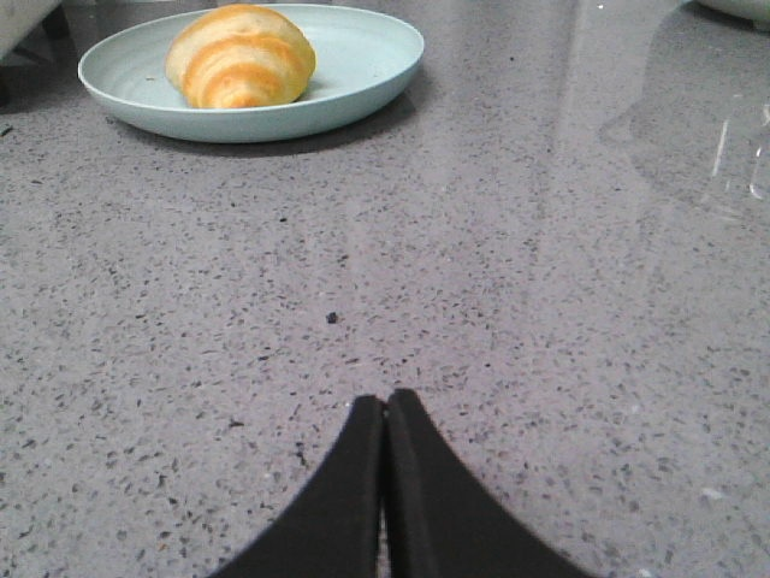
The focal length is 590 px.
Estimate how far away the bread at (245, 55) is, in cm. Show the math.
Physical span ≈ 8.4 cm
Opposite edges: (167, 61), (314, 50)
Span in the image = √((314 − 167)² + (61 − 50)²) = 147 px
Depth = focal length × physical span / span in the image = 590 × 8.4 / 147 = 33.7 cm
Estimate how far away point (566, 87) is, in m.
0.372
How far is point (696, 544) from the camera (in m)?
0.140
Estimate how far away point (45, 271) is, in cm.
22.8
